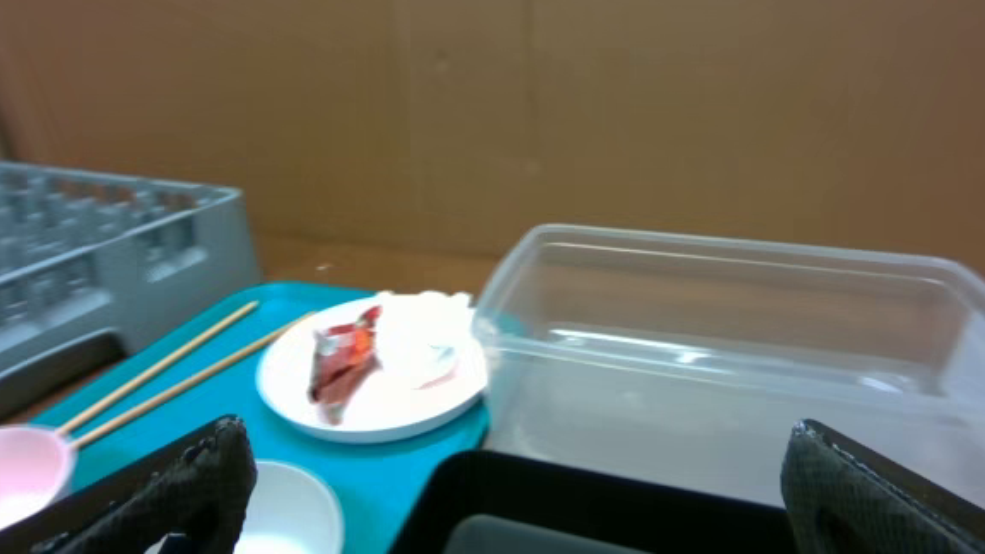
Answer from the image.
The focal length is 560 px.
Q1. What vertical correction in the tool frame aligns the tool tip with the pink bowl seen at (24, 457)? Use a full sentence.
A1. The up/down move of the end effector in its own frame that lines it up with the pink bowl seen at (24, 457) is 168 mm down.

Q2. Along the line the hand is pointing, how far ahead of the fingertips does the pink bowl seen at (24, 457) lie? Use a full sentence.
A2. The gripper's remaining advance to be level with the pink bowl seen at (24, 457) is 159 mm.

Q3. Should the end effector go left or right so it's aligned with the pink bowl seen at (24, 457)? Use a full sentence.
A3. Relative to my fingers, the pink bowl seen at (24, 457) is on my left.

